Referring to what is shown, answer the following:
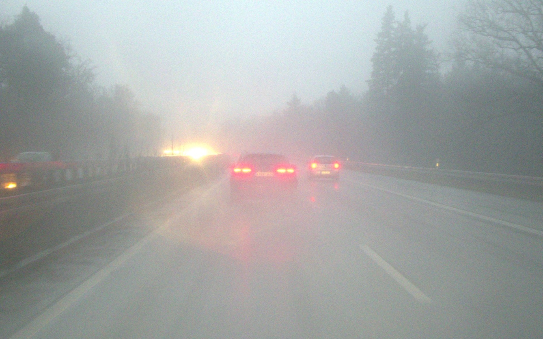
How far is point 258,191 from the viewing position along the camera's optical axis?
25.3 meters

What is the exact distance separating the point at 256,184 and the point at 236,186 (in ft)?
1.85

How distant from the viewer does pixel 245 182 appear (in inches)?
994

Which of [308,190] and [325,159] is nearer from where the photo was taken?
[308,190]

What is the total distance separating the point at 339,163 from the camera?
52209 millimetres

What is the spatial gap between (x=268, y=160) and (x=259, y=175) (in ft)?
1.55

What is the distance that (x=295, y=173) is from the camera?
997 inches

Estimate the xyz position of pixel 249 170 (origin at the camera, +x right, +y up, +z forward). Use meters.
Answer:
(-0.52, -0.12, 25.32)

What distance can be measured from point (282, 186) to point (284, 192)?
15cm

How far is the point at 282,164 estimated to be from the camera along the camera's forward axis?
2537cm

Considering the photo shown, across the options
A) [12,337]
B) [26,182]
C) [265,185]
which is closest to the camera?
[12,337]

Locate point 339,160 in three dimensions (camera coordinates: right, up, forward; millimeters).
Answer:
(3777, 283, 52200)

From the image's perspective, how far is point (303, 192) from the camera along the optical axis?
25.4 metres

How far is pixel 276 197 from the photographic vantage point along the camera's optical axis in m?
25.2

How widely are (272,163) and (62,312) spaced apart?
1623 cm

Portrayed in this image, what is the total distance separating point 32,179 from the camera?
16.4 meters

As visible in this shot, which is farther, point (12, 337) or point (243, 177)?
point (243, 177)

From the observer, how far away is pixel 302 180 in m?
25.3

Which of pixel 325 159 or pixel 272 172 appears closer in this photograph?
pixel 272 172

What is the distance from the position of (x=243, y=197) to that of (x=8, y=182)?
9987 mm

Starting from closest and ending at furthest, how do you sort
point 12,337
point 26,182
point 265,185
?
point 12,337 → point 26,182 → point 265,185

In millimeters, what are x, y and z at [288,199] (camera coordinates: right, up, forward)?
(498, -878, 25236)

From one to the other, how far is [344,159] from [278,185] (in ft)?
89.3
